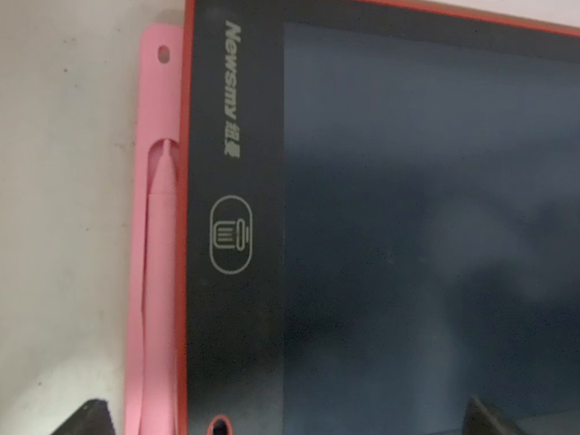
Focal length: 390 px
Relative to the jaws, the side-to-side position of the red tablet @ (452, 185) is 60 mm right.
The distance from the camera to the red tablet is 131 mm.
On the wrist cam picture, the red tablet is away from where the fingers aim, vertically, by 32 mm up.
